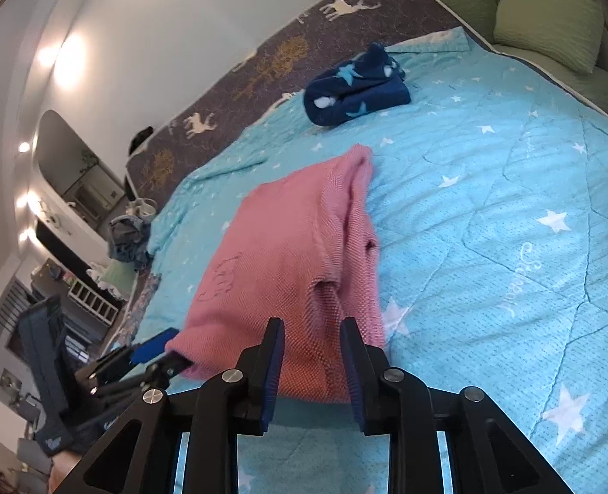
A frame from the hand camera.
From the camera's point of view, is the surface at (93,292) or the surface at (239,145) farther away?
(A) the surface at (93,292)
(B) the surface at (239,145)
A
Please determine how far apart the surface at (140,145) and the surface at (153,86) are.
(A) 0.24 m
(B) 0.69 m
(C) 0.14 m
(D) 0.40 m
D
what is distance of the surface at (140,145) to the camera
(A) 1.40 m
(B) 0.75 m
A
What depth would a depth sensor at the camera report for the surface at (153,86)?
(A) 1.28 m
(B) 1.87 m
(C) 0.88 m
A
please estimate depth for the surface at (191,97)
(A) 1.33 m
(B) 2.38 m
A
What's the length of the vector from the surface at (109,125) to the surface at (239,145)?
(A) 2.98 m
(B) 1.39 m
B
